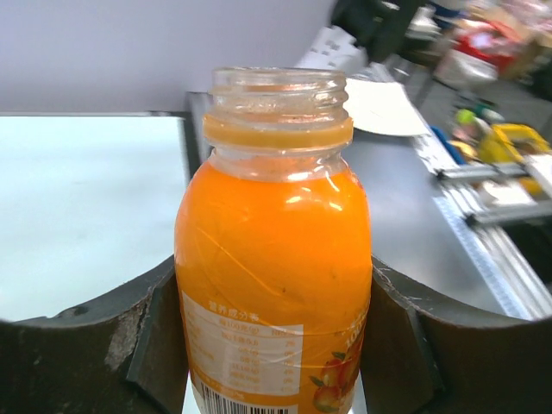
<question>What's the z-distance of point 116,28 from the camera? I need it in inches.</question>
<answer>23.6in.</answer>
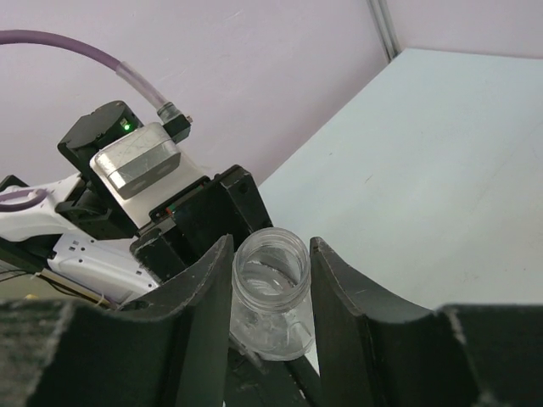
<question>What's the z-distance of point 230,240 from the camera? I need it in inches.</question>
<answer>5.4in.</answer>
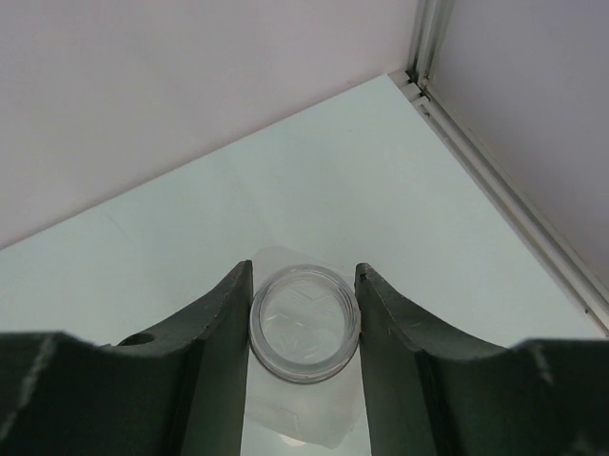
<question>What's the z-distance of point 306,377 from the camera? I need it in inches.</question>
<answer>5.5in.</answer>
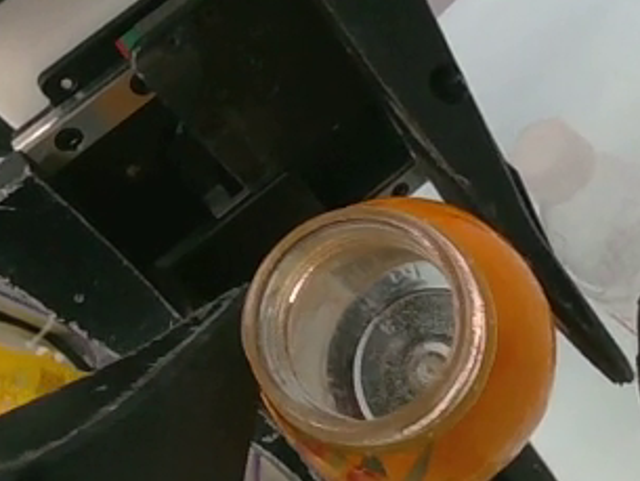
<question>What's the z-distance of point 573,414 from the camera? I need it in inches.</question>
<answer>20.0in.</answer>
